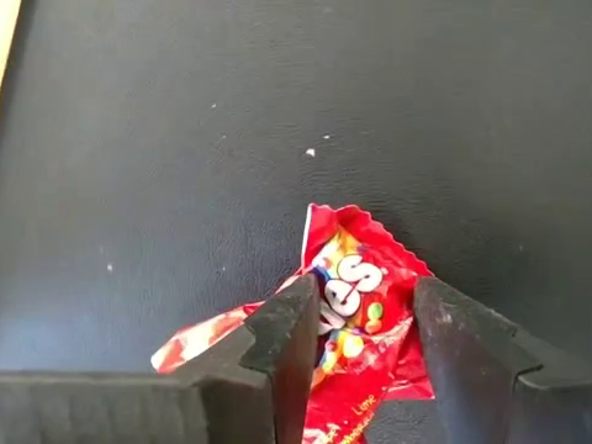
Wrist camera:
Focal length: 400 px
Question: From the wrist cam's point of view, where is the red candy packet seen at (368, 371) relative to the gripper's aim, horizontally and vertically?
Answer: 2 mm left; 11 mm down

